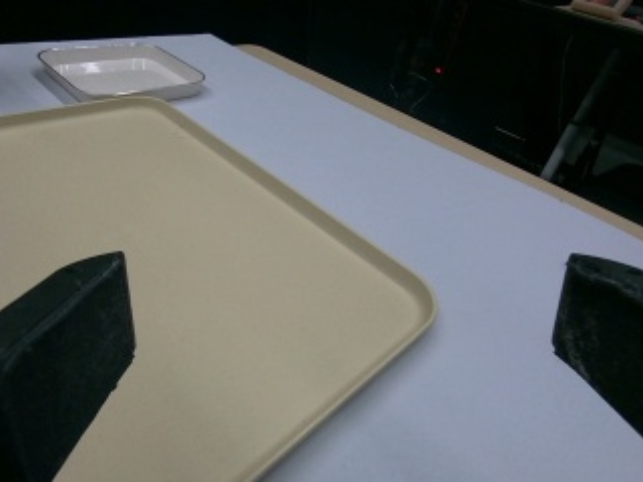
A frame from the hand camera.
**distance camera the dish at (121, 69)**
About 21.2 inches.

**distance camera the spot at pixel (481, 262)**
About 13.8 inches.

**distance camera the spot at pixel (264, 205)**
About 13.9 inches.

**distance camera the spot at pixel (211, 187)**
About 14.2 inches.

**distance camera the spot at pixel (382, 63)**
About 87.2 inches.

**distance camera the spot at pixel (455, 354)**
About 10.6 inches.

